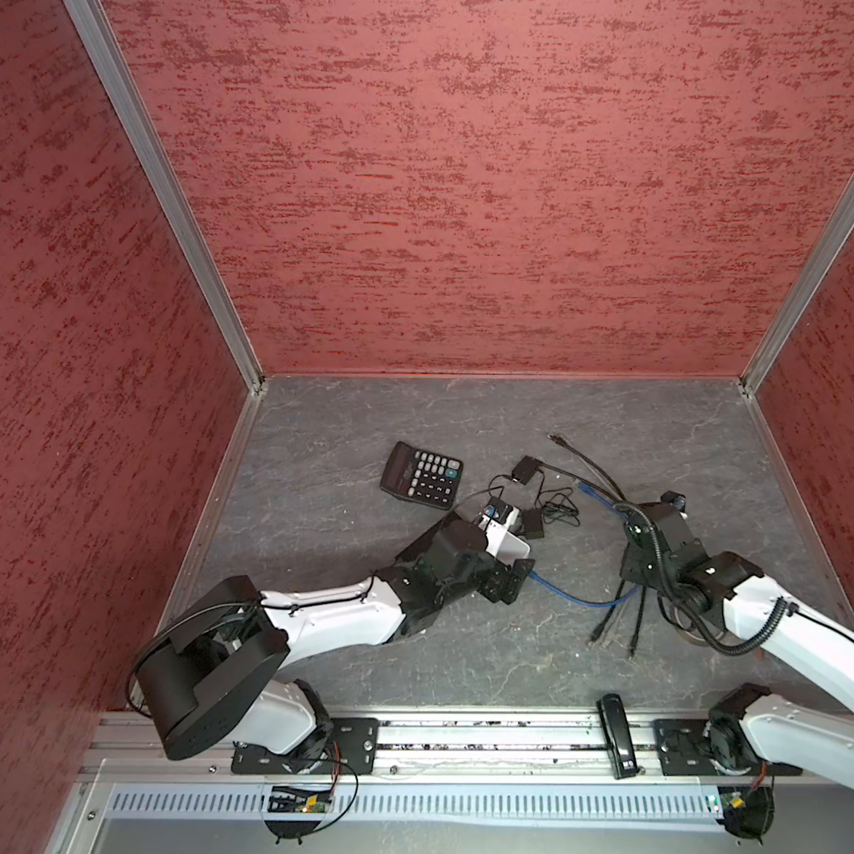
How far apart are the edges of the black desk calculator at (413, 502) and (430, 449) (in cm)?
11.7
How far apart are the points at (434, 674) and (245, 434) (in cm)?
68.3
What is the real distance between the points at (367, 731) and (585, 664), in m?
0.349
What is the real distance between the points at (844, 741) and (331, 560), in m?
0.769
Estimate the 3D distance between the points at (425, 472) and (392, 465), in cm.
6.7
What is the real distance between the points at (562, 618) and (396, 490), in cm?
38.4
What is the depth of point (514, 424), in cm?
115.7
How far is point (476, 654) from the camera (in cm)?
84.1
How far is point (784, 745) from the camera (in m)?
0.597
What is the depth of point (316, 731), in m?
0.647
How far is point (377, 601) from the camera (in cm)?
58.9
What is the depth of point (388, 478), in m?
1.016
